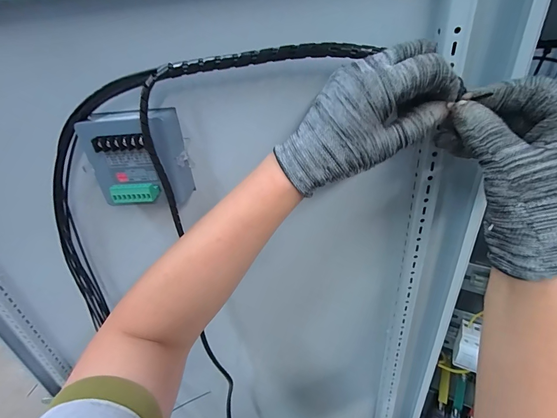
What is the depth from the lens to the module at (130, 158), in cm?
29.7
